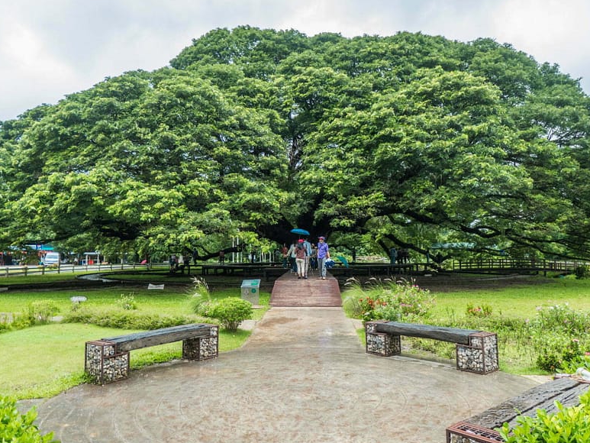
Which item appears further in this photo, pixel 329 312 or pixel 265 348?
pixel 329 312

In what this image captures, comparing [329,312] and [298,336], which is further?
[329,312]

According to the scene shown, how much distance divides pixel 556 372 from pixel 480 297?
1076cm

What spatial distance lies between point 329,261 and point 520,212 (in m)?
9.75

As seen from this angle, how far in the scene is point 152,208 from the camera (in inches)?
602

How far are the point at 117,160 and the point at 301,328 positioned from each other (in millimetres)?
10635

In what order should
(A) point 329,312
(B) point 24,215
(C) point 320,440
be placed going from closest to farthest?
(C) point 320,440
(A) point 329,312
(B) point 24,215

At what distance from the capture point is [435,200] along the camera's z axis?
16.6m

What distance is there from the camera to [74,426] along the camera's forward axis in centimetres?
440

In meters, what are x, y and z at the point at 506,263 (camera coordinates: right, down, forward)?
(17.70, 3.55, 33.97)

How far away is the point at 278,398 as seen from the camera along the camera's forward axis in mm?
5225

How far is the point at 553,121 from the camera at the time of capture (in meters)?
18.2

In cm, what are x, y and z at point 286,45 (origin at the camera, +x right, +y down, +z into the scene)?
(-48, -1016, 2360)

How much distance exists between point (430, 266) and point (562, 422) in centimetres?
2897

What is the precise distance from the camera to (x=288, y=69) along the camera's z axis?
21504 mm

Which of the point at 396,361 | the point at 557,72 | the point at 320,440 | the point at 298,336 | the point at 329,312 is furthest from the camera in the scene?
the point at 557,72

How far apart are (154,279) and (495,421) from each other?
80.7 feet

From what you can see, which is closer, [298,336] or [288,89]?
[298,336]

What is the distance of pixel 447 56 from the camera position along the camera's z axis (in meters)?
21.9

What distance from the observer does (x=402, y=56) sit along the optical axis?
2123cm

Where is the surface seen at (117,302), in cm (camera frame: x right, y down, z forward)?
(-584, 267, 1346)

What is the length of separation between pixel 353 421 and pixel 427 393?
4.74 ft

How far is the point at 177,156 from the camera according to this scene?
1701 centimetres
